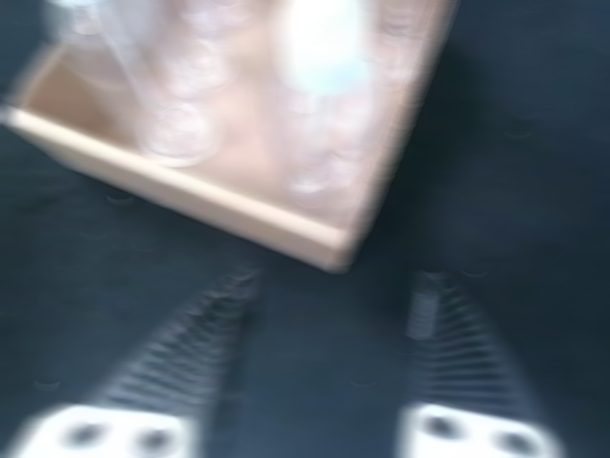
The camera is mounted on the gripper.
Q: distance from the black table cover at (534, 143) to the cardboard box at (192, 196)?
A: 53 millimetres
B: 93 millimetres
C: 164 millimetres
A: C
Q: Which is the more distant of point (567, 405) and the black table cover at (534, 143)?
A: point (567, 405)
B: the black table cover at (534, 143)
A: B
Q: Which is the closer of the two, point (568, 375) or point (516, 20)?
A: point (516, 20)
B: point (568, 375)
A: B
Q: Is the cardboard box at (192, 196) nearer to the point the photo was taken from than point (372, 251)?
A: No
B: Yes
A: B
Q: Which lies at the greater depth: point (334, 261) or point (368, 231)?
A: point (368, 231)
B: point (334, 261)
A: A
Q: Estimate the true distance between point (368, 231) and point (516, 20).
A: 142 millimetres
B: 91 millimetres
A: A
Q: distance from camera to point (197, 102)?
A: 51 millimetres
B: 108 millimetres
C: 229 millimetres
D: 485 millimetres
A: C
